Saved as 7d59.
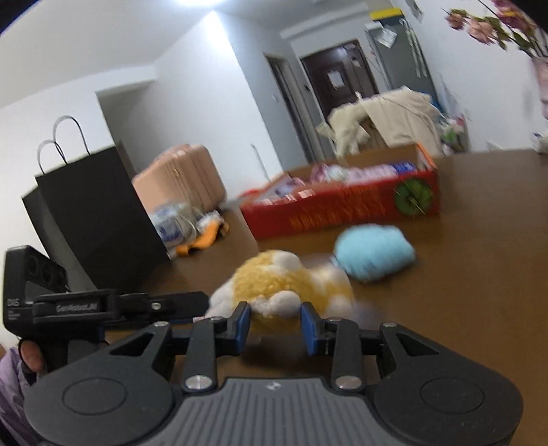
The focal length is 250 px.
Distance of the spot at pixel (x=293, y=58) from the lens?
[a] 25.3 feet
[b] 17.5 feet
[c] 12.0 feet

[c] 12.0 feet

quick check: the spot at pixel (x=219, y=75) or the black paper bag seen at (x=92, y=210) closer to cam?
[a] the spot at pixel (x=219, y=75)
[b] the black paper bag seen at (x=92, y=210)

[b] the black paper bag seen at (x=92, y=210)

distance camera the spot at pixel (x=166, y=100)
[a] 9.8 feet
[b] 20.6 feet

[a] 9.8 feet

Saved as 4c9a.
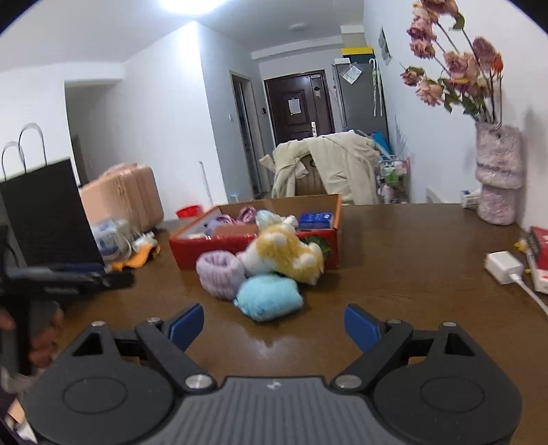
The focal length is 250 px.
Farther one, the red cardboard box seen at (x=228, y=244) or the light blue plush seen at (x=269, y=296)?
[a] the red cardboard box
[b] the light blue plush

[a] the red cardboard box

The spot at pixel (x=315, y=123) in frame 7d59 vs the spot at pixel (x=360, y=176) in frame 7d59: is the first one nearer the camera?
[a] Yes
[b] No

[b] No

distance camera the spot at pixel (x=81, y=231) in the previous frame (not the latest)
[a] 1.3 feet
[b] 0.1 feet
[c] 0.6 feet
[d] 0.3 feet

[a] 1.3 feet

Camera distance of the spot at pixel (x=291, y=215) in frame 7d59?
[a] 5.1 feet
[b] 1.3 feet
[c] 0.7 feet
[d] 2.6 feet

[b] 1.3 feet

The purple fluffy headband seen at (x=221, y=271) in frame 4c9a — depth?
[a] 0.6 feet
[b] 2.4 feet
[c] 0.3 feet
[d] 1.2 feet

[d] 1.2 feet

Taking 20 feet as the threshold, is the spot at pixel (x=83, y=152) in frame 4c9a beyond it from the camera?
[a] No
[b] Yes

[a] No

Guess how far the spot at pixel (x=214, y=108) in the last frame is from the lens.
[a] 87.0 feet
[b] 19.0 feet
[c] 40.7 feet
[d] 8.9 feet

[d] 8.9 feet

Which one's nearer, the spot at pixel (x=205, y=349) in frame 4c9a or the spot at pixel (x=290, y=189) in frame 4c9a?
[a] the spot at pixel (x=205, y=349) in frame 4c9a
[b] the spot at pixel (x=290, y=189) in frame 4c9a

[a] the spot at pixel (x=205, y=349) in frame 4c9a

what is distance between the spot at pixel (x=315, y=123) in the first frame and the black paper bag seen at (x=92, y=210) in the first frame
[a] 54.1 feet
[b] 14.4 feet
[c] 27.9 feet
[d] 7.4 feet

[b] 14.4 feet

